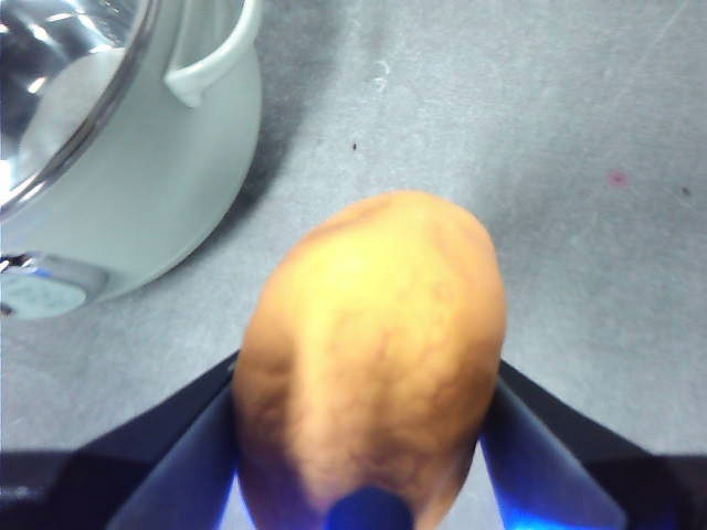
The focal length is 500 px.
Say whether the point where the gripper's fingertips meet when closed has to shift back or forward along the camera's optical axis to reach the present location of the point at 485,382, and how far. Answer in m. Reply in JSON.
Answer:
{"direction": "back", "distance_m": 0.026}

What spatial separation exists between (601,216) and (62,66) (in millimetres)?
367

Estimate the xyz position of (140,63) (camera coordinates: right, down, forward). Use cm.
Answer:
(-8.8, -8.0, 20.0)

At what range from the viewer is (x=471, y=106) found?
12.49 inches

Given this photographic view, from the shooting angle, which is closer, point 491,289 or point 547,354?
point 491,289

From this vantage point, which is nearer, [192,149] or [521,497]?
[521,497]

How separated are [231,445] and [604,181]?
0.261 metres

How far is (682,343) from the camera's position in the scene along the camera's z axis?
271 millimetres

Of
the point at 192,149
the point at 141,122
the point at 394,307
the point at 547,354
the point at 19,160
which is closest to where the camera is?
the point at 394,307

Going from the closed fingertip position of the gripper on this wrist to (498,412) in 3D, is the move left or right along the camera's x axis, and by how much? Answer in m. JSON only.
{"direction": "right", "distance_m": 0.035}

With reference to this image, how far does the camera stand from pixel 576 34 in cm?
31.5

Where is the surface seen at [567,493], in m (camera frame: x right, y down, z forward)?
(0.039, 0.043, 0.094)

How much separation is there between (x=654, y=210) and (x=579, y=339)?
87mm

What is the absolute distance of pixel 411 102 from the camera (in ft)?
1.065

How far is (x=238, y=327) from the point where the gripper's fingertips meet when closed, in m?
0.196

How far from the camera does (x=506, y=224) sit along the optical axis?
299 millimetres

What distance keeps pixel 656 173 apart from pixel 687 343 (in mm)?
98

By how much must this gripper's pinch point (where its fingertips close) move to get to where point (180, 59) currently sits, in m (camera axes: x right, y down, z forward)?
(-0.077, -0.113, 0.079)

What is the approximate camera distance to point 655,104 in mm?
299

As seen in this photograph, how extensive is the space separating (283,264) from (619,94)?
11.01 inches

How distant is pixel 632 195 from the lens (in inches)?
11.43

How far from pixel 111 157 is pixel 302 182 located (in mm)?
135

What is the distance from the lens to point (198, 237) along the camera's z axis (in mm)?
291

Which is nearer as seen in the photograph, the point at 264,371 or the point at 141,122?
the point at 264,371

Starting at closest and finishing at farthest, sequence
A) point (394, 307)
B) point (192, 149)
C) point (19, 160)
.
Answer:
point (394, 307), point (192, 149), point (19, 160)

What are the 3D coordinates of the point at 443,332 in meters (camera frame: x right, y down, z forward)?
(0.016, 0.014, 0.097)

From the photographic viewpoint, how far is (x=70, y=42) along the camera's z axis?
33.9cm
